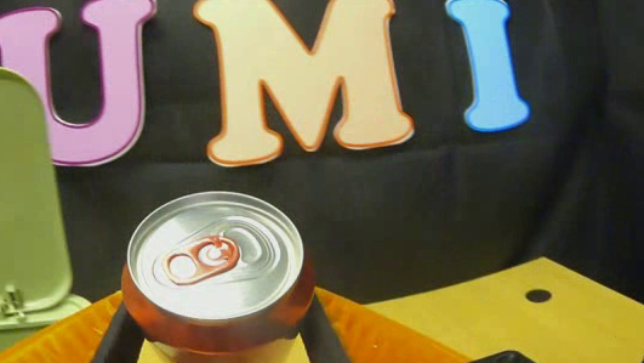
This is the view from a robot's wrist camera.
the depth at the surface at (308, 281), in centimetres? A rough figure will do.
12 cm
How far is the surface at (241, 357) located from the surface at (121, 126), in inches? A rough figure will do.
20 in
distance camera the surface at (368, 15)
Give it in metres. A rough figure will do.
0.58 m
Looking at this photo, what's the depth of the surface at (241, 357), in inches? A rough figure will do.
4 in
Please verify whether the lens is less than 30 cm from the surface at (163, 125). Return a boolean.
false
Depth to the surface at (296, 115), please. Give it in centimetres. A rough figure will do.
58 cm
